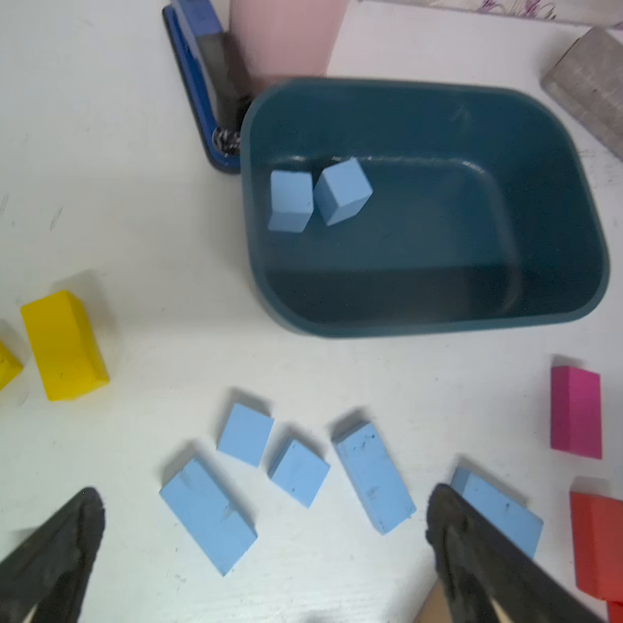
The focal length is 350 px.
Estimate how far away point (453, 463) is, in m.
0.25
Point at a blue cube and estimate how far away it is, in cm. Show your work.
Pixel: (298, 470)
Edge pixels: (278, 456), (319, 486)
Span in pixels = √((319 − 278)² + (486 − 456)²) = 51 px
True span ≈ 3.2 cm
Distance from the camera = focal length × true span ÷ span in pixels = 350 × 3.2 ÷ 51 = 22.0 cm
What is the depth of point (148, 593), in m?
0.21
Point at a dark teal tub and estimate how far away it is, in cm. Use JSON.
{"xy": [472, 245], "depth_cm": 29.5}
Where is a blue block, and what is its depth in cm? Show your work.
Pixel: (212, 517)
Edge pixels: (177, 474), (241, 555)
Span in pixels = √((241 − 177)² + (555 − 474)²) = 103 px
True span ≈ 5.9 cm
Distance from the camera = focal length × true span ÷ span in pixels = 350 × 5.9 ÷ 103 = 20.0 cm
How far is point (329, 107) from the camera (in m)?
0.25
